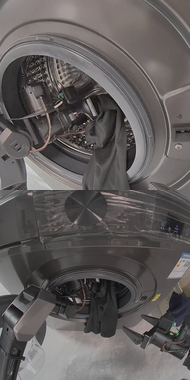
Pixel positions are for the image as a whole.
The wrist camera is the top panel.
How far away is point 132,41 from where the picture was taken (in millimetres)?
105

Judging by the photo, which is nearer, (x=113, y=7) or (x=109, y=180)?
(x=113, y=7)

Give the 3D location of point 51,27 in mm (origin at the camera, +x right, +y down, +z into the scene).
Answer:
(-44, -72, 127)

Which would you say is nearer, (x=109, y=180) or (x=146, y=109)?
(x=146, y=109)

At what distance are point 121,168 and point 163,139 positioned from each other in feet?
0.324

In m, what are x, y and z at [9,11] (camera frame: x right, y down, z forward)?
(-0.101, -0.108, 0.131)

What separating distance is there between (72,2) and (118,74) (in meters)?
0.077

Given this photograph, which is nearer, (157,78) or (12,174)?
(157,78)

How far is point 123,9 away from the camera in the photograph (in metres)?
0.093

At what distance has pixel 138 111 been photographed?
12.9 centimetres

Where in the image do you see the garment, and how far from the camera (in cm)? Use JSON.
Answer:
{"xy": [109, 186], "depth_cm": 20.4}

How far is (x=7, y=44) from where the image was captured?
16.1 centimetres

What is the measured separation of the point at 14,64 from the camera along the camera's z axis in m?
0.196

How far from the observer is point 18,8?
12.5 cm

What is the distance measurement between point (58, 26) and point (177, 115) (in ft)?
0.480

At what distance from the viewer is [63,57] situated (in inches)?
5.15

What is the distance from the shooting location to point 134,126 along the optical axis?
139mm

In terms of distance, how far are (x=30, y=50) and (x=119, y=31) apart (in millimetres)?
101
